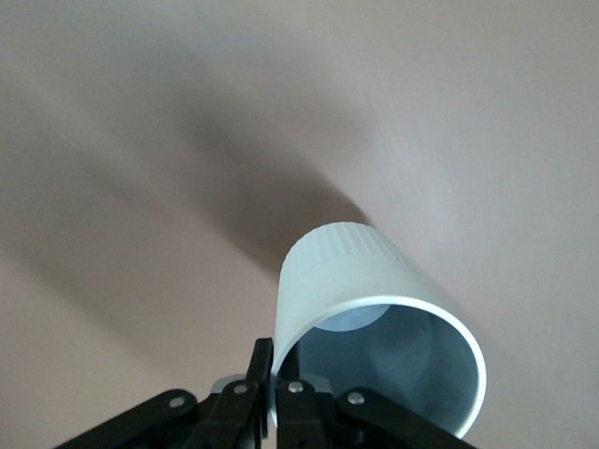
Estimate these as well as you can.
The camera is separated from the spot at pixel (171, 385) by 297 mm.
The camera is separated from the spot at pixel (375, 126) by 234 mm.
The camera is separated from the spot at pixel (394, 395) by 169 mm.
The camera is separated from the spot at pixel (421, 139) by 233 mm.
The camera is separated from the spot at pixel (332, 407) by 114 mm.
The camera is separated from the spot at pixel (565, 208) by 235 mm.
